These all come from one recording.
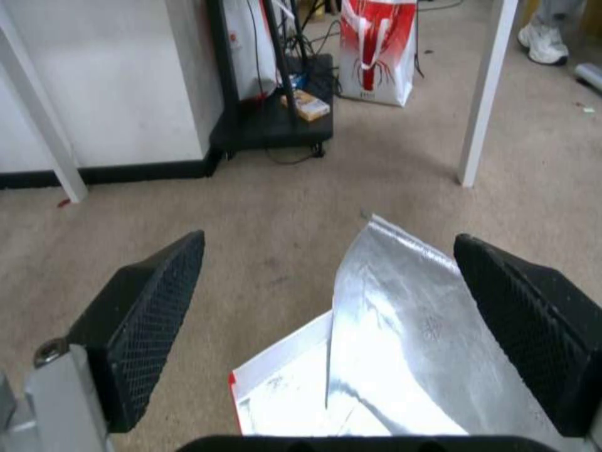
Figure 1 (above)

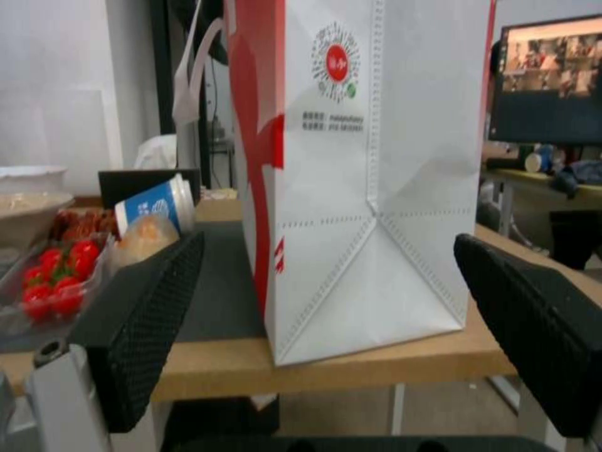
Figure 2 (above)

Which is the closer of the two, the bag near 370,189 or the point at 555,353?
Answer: The point at 555,353
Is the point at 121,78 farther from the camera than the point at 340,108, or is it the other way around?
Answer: The point at 121,78
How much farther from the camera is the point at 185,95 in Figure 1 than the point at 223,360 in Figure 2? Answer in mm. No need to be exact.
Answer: 620 mm
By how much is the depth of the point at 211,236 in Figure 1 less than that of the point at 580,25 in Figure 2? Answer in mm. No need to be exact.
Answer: 323 mm
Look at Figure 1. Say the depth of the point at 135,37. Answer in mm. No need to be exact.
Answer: 807 mm
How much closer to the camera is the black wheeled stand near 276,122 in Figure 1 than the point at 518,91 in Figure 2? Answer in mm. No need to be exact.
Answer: 189 mm
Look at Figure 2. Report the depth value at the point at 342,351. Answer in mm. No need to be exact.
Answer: 253 mm
